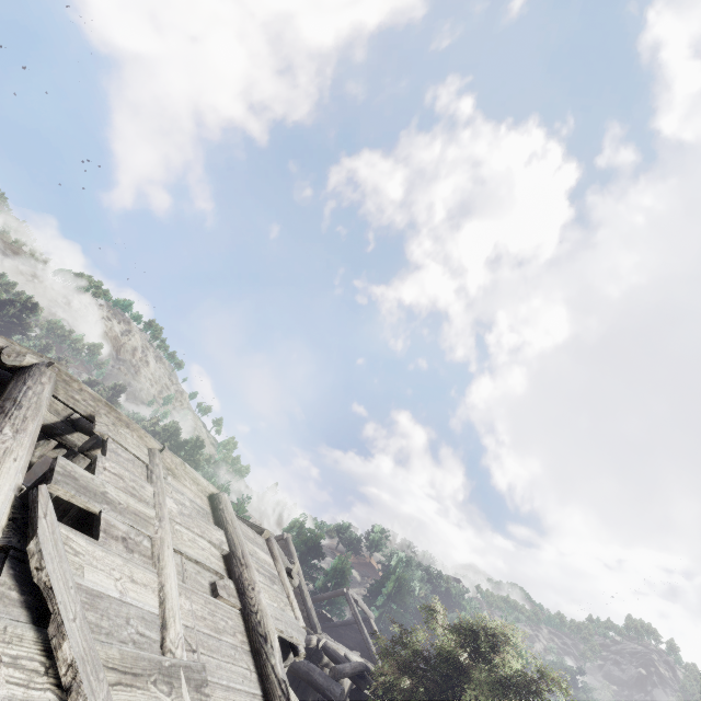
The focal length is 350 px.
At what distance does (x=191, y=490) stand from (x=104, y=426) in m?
2.44

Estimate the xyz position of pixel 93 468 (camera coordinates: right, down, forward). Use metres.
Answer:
(-3.98, 1.83, 5.44)

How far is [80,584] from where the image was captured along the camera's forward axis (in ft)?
12.4

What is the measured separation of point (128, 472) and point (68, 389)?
185cm

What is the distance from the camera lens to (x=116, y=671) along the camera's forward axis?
11.0 feet

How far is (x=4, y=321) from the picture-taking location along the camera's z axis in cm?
6112

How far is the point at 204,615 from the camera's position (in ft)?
17.1

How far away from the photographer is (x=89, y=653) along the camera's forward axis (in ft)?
10.5

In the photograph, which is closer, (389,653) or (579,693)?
(389,653)

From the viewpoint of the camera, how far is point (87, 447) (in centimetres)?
853

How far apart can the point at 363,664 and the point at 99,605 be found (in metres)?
15.5

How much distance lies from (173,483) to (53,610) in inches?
171

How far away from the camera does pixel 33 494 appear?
3789 millimetres

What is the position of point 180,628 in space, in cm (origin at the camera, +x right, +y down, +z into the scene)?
(-216, 352, 445)

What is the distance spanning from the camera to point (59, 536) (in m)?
3.76

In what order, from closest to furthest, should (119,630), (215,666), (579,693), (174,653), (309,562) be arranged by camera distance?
(119,630) → (174,653) → (215,666) → (309,562) → (579,693)

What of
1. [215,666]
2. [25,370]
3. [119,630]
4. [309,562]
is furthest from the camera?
[309,562]

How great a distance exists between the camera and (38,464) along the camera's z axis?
37375mm

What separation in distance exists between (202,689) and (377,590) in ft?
154

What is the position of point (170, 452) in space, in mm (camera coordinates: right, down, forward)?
(-3922, 2229, 7629)

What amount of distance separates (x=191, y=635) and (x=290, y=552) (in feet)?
54.3

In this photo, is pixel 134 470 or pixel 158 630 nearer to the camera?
pixel 158 630

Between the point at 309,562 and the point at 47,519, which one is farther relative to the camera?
the point at 309,562
